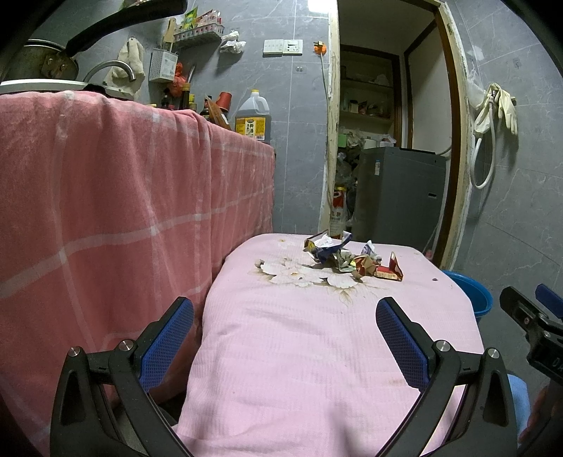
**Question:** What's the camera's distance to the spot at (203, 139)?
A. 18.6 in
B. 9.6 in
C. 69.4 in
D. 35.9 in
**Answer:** B.

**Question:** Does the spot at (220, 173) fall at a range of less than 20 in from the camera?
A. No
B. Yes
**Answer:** B.

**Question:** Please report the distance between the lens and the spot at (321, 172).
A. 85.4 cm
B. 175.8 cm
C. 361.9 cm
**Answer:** A.

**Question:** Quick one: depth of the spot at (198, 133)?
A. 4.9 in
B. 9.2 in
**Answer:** B.

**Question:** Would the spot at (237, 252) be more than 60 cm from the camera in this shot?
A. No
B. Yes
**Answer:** A.

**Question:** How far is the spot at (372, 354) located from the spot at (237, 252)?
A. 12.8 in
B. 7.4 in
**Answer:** A.

